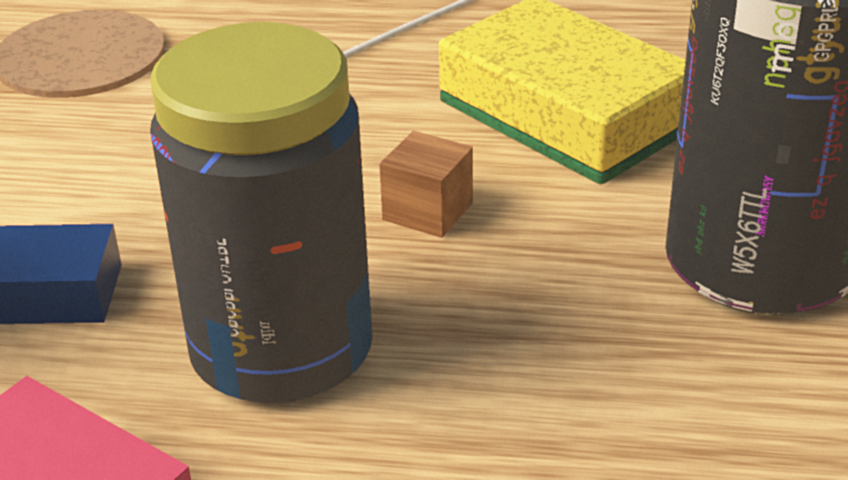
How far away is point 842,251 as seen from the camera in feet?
1.60

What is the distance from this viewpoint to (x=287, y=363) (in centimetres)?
45.6

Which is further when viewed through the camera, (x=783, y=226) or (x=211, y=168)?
(x=783, y=226)

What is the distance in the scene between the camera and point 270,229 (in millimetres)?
422

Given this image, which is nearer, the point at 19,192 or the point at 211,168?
the point at 211,168

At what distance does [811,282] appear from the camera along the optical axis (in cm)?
49.1

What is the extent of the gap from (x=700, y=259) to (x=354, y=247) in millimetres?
138

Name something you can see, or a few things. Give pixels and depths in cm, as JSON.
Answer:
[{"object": "sponge", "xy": [564, 87], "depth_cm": 58.2}, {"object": "block", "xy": [426, 183], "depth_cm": 53.9}]

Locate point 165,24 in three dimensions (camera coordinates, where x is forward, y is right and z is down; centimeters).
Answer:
(71.0, -13.8, -11.5)

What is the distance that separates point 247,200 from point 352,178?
3.9 centimetres

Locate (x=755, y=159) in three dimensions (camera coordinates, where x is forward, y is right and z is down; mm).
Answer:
(462, 116, -28)

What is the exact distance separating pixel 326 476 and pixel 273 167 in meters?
0.11

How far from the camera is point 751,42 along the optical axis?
439 mm

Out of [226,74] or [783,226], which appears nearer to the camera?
[226,74]

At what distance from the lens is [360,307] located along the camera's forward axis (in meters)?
0.47

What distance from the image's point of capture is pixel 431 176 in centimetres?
53.7

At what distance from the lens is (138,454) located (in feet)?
1.35

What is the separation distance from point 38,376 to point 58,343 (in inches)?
0.73
